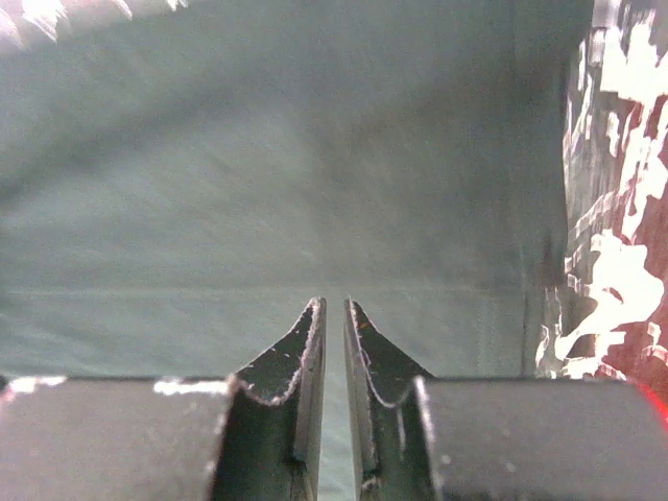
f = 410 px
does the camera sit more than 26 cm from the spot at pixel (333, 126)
No
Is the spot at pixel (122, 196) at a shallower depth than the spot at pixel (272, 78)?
No
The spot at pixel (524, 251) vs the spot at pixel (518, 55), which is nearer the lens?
spot at pixel (518, 55)
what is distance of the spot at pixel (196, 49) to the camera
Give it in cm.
18.5
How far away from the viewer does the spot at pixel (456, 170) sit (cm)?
17.4
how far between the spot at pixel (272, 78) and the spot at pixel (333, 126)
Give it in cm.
3.4
